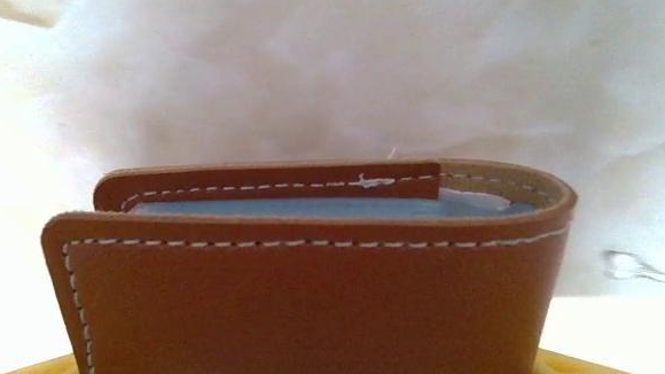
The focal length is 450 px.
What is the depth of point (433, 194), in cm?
8.0
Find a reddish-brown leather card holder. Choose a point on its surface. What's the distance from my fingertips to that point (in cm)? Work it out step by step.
Where the fingertips would meet: pixel (310, 367), depth ≈ 9.3 cm
Reddish-brown leather card holder: pixel (298, 340), depth ≈ 6.6 cm
Ahead = object depth - fingertip depth = 6.6 - 9.3 = -2.7 cm
Right of the fingertips ≈ -0.2 cm
Down from the fingertips ≈ -1.4 cm
Straight-line distance = sqrt(ahead^2 + right^2 + down^2) = sqrt((-2.7)^2 + (-0.2)^2 + (-1.4)^2) = 3.0 cm
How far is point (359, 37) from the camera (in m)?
0.088
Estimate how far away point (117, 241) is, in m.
0.061
